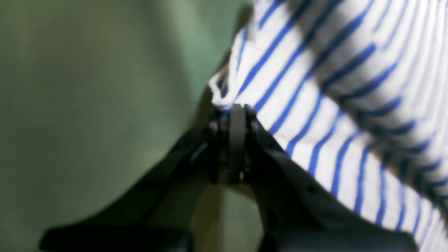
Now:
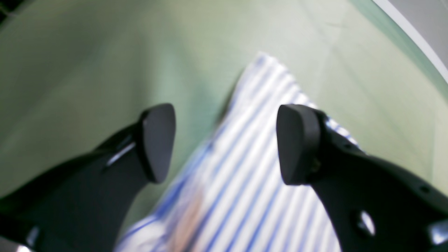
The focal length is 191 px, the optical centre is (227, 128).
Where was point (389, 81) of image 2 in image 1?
out of view
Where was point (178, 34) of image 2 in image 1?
out of view
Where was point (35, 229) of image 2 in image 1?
on the gripper
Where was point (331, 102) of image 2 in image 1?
out of view
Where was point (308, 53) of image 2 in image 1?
out of view
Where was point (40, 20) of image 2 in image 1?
out of view
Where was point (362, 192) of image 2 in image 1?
on the gripper
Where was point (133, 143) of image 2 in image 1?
on the gripper
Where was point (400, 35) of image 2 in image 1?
out of view
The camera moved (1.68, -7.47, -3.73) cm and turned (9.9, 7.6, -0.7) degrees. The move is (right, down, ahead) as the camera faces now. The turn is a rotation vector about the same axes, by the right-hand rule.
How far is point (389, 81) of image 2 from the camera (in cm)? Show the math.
Match in image 1: out of view, so can't triangulate
Depth by eye ≈ 33.6 cm
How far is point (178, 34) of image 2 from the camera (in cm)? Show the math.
Match in image 1: out of view, so can't triangulate
Depth by eye ≈ 22.3 cm
